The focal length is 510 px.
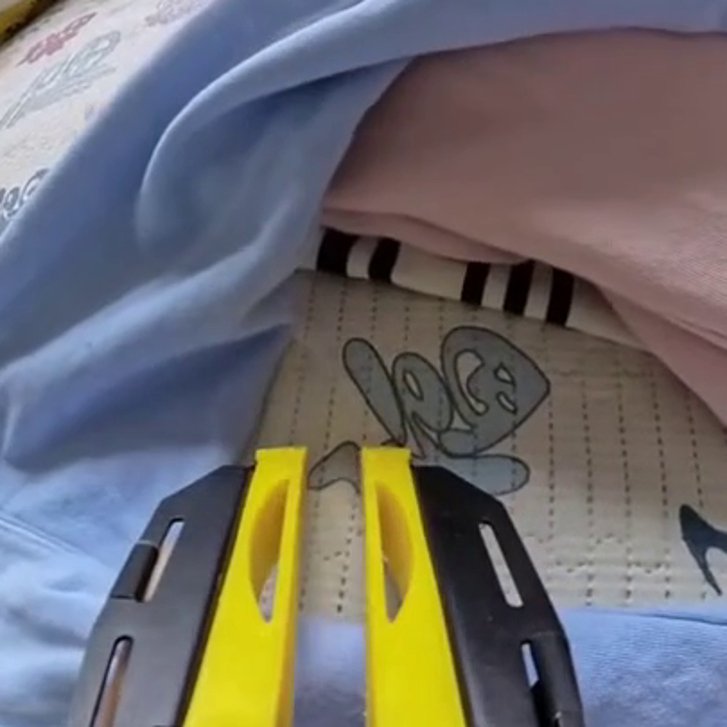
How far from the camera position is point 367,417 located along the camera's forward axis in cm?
17.6

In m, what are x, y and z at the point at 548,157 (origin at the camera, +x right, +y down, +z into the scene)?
(0.056, -0.063, 0.142)

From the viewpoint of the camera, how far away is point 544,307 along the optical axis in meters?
0.18

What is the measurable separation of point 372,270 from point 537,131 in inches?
3.14

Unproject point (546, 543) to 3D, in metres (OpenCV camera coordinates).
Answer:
(0.058, 0.054, 0.144)

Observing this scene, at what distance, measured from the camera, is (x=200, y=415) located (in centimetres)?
17.7

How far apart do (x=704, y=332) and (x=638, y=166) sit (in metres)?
0.05

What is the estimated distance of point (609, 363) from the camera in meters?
0.17

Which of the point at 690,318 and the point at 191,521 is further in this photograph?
the point at 690,318

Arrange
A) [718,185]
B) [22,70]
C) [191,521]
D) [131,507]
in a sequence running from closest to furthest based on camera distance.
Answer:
[191,521] < [718,185] < [131,507] < [22,70]

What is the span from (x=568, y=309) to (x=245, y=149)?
0.405 feet

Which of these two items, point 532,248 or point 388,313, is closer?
point 532,248

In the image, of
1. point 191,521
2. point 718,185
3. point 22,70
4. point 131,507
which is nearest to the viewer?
point 191,521

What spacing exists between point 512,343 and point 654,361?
53mm

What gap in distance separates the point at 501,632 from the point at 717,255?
12.0 cm

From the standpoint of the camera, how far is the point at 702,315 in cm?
12.8

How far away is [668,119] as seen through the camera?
5.28 inches

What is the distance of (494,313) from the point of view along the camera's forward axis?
188 mm

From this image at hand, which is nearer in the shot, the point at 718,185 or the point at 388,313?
the point at 718,185

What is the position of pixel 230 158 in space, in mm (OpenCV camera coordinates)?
(-42, -68, 157)

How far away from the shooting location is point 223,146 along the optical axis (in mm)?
156

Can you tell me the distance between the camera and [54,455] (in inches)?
6.98

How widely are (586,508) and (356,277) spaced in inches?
4.86
